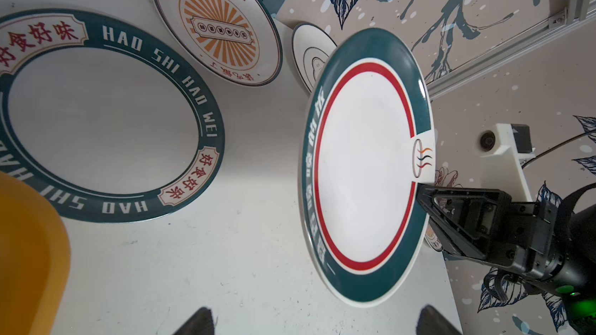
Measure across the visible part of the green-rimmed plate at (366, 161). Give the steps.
True size ≈ 16.8 cm
Edges: (346, 301), (388, 32)
Apparent size = √((388 - 346)² + (301 - 32)²) = 272 px
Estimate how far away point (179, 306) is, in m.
0.22
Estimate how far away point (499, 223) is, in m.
0.22
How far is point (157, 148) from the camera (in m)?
0.23
